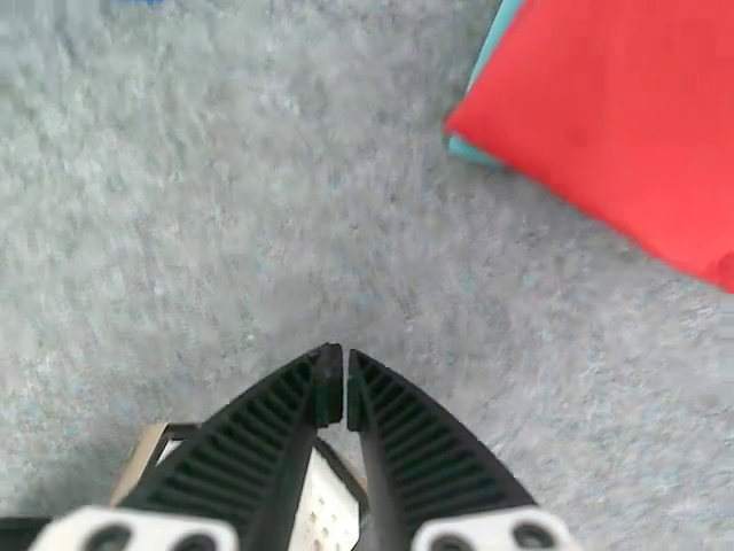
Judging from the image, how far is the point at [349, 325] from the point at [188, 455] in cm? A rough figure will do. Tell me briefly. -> Roughly 14 cm.
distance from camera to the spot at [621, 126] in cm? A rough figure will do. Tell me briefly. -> Approximately 18 cm.
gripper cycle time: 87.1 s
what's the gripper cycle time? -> The gripper cycle time is 87.1 s.
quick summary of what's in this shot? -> A black ribbed gripper with white mounts is over a grey speckled surface, with a flat red item on top of a teal one at the upper right, a partly hidden pale object with a dark edge below, and a bit of blue at the top edge.
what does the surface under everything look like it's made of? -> It looks like a felt or carpet-like fabric.
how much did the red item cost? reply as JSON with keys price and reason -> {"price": null, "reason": "can't tell the price from a photo"}
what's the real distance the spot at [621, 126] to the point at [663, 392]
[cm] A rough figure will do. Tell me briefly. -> Close to 14 cm.
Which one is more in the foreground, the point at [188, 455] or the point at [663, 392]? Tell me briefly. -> Going with the point at [188, 455].
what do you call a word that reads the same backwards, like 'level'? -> It's called a palindrome.
